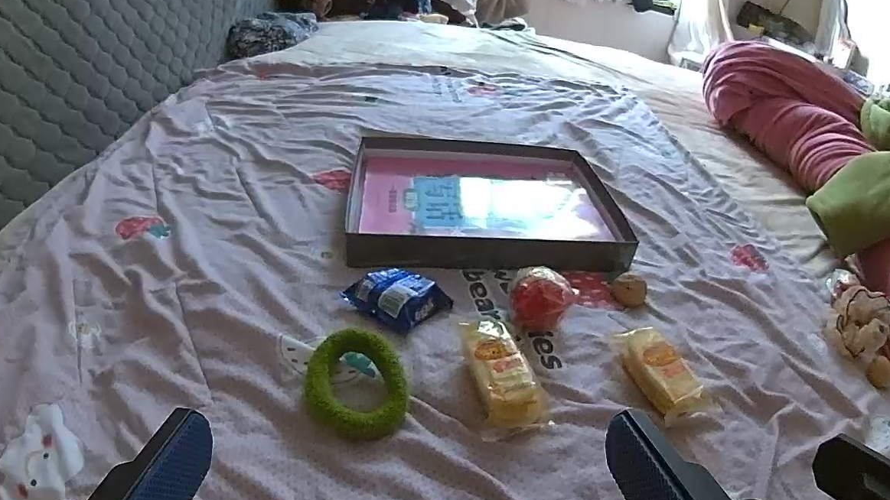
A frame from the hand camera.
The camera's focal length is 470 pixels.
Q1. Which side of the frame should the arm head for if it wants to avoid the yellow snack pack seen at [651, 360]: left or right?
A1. left

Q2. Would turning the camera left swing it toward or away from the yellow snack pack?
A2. away from

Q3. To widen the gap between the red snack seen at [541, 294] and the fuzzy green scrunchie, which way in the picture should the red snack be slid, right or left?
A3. right

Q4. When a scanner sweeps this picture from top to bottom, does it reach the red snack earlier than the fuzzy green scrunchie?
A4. yes

